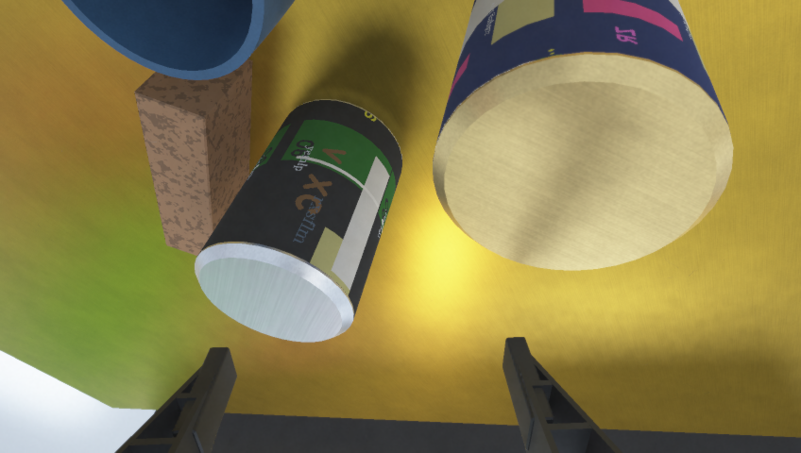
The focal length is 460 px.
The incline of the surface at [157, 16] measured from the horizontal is 89 deg.
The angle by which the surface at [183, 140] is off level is 0 deg.
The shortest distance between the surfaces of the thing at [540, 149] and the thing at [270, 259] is 0.065 m.
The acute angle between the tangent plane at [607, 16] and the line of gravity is 0 deg.
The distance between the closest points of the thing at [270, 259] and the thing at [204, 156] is 0.020 m.
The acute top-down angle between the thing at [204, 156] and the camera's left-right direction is 74 deg.
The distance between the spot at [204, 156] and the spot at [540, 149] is 0.175 m.
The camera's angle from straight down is 50 deg.
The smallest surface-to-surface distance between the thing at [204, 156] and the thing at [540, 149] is 0.117 m.
